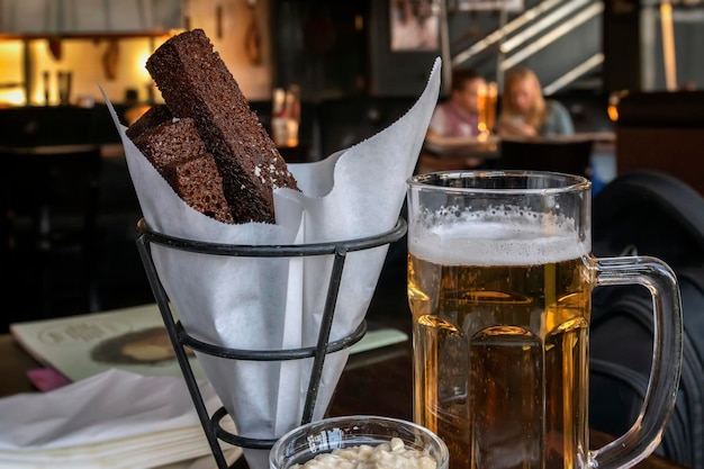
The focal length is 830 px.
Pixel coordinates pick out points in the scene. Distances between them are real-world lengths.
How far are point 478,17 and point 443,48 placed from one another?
667 mm

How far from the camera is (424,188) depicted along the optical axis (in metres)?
0.55

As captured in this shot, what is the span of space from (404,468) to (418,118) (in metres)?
0.22

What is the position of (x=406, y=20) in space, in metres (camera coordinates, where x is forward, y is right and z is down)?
(9.00, 0.59, -2.32)

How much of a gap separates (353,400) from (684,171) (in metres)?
1.58

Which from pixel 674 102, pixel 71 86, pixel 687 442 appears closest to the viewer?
pixel 687 442

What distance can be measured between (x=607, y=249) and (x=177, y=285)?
0.84 metres

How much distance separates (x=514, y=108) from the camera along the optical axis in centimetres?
529

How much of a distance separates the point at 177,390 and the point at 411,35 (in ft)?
28.4

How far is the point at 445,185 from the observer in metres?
0.60

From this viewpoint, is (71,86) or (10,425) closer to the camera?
(10,425)

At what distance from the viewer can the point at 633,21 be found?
8.24 m

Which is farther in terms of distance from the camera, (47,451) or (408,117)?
(47,451)

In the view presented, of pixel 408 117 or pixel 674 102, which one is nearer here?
pixel 408 117

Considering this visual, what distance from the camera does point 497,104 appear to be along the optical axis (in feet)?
19.6

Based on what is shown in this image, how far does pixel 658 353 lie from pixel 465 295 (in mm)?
145

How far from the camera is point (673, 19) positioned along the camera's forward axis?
27.4 ft

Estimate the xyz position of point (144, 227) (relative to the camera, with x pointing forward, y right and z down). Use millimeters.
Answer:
(530, -133, -4)

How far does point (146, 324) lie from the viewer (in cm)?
107

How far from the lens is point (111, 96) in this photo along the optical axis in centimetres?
799

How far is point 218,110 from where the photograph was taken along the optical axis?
550 millimetres

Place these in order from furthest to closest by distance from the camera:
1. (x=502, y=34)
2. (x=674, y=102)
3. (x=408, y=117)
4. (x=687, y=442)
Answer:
(x=502, y=34)
(x=674, y=102)
(x=687, y=442)
(x=408, y=117)

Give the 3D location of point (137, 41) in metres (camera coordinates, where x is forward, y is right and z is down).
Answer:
(8.09, -2.09, -1.89)
